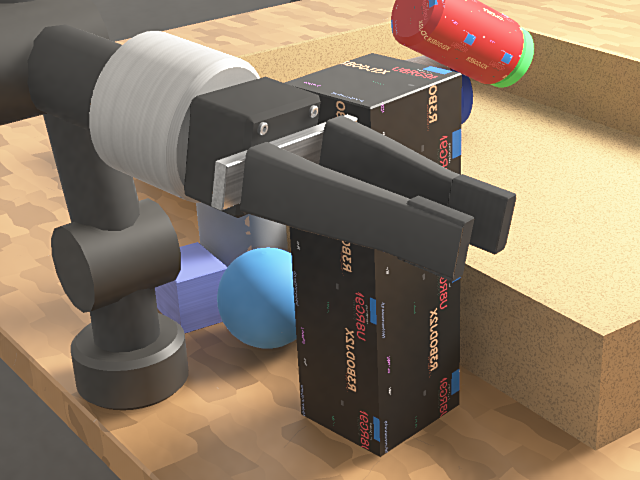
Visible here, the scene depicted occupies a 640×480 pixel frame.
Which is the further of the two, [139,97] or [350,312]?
[350,312]

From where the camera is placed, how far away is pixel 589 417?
64.7cm

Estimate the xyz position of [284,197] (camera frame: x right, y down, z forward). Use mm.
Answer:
(-13, -16, 435)

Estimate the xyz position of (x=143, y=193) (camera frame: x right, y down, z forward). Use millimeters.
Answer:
(-157, -41, 1023)

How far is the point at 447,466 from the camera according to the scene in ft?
2.113

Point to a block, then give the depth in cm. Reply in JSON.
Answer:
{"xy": [193, 290], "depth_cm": 78.3}

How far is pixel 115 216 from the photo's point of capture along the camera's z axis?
2.215 feet

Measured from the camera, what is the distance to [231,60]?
0.477 metres

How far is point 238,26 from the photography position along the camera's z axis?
1.529 meters

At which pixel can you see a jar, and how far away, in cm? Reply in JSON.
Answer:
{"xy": [465, 38], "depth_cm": 100.4}

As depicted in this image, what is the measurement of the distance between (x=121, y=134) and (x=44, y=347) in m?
0.346

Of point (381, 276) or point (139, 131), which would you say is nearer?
point (139, 131)

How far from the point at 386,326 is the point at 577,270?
0.887 feet

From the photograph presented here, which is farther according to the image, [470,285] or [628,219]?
[628,219]

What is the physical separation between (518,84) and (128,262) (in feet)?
2.106

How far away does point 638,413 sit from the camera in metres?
0.663

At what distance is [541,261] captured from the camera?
860mm

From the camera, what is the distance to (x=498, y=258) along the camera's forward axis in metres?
0.868

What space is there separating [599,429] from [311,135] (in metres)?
0.280
